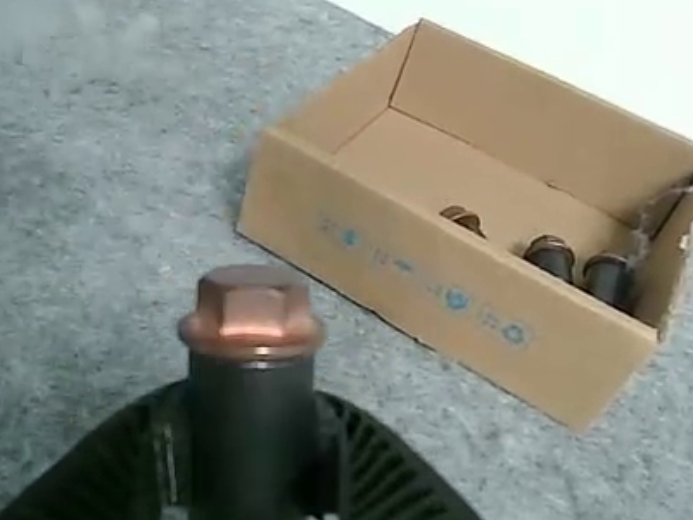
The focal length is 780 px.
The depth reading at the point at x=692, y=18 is 41 centimeters.
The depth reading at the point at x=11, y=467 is 21 centimeters.
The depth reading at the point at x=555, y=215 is 38 centimeters.
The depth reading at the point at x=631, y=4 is 42 centimeters.
